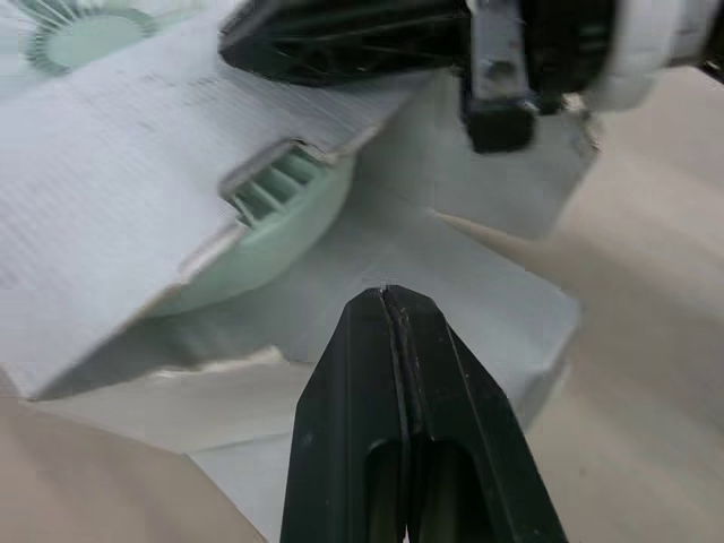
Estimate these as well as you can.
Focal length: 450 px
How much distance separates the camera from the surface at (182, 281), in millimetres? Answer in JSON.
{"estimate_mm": 105}
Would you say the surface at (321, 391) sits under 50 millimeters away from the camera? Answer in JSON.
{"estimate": false}
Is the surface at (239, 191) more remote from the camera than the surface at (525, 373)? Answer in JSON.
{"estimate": false}
